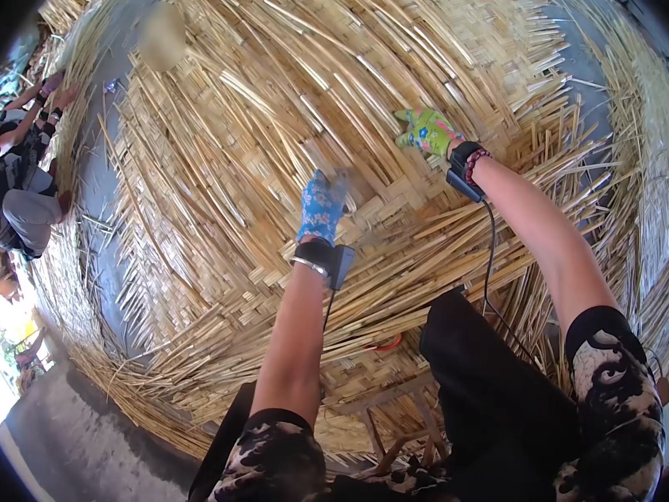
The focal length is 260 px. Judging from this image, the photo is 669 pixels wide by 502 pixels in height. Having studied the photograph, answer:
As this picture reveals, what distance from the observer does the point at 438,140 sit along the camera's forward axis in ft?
1.05

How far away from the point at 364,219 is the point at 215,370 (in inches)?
22.88

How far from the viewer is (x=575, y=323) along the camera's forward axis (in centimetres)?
13.2

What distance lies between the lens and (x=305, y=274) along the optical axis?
32.9 centimetres

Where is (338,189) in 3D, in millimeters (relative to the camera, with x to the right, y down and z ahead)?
(5, -90, 369)

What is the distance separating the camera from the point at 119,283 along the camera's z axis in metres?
0.66

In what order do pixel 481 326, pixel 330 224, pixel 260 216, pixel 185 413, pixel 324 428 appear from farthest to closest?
pixel 185 413 → pixel 324 428 → pixel 260 216 → pixel 330 224 → pixel 481 326

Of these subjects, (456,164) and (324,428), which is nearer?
(456,164)

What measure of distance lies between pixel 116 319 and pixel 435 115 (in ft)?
4.03

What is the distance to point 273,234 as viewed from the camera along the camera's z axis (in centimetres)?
51.5

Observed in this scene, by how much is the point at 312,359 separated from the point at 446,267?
289mm

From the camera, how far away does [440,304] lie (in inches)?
15.53

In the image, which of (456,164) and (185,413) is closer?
(456,164)

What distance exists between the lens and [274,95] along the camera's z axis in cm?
44.2

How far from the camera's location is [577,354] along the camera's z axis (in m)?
0.12

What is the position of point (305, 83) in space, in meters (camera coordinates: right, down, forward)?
(-0.059, -0.325, 0.420)

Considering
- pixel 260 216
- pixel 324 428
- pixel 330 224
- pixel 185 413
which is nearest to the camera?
pixel 330 224

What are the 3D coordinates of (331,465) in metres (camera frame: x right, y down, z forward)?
(-0.023, 0.887, 0.789)

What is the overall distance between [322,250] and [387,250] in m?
0.17

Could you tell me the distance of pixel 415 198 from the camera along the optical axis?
0.45 metres

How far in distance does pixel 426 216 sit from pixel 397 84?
0.859ft

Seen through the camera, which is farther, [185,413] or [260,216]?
[185,413]

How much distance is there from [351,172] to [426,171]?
137 mm
